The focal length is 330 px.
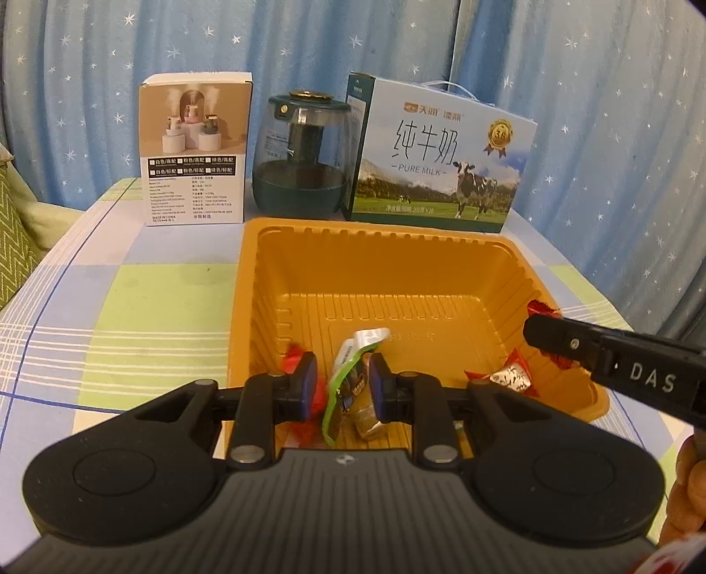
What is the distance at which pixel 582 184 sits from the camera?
2.087 ft

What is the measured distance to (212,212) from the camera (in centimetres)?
39.1

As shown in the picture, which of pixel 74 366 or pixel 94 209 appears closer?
pixel 74 366

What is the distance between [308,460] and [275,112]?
373 mm

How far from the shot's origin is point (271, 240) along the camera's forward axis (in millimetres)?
276

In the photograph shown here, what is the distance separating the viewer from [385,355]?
10.79 inches

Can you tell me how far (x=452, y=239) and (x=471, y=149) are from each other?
195mm

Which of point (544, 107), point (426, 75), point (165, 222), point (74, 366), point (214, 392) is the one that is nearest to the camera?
point (214, 392)

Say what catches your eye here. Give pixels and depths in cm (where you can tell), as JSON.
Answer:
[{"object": "dark green glass humidifier", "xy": [304, 154]}, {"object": "red candy", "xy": [294, 358]}, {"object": "red-and-silver candy", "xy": [512, 375], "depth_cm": 23.6}, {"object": "orange plastic tray", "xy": [397, 247], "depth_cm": 30.3}, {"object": "humidifier box", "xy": [194, 150], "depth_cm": 33.7}, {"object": "blue milk carton", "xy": [437, 163], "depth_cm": 42.2}]

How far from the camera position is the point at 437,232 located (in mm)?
311

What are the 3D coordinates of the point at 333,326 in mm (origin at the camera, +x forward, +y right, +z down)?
(289, -10, 42)

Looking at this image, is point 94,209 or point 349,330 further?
point 94,209

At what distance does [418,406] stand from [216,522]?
5.8cm

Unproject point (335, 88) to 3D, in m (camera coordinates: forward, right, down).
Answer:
(0.630, -0.021, -0.414)

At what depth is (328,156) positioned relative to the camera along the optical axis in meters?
0.419

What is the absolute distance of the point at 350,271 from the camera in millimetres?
308

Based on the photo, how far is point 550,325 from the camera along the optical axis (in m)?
0.150

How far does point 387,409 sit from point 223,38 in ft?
2.457
